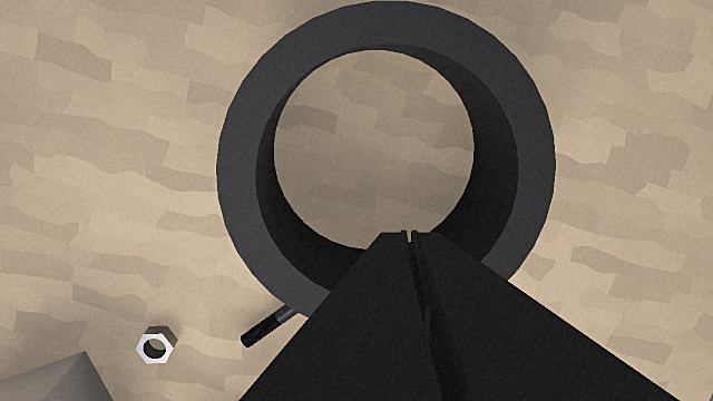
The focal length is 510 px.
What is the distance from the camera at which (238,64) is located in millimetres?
183

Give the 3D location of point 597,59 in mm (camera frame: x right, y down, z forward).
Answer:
(89, -52, 189)

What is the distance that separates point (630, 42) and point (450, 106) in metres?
0.07

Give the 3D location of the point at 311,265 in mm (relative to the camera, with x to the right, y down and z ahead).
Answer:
(-15, 21, 165)

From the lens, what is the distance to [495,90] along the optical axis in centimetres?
14.2

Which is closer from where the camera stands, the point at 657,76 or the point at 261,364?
the point at 657,76

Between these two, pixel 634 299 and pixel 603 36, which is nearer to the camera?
pixel 603 36

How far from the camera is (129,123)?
187mm

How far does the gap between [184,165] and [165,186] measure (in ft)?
0.04

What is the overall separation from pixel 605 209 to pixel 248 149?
5.66 inches

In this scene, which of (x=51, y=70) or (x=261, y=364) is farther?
(x=261, y=364)

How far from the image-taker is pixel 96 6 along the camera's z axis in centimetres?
17.6

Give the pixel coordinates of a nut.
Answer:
[153,352]

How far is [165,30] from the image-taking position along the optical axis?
179mm

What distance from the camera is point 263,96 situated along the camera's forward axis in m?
0.14

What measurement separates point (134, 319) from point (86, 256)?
0.03 metres

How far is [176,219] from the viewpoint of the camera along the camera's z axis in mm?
196

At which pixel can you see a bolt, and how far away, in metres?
[267, 325], 0.201 metres

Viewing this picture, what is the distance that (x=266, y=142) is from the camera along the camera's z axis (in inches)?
6.44
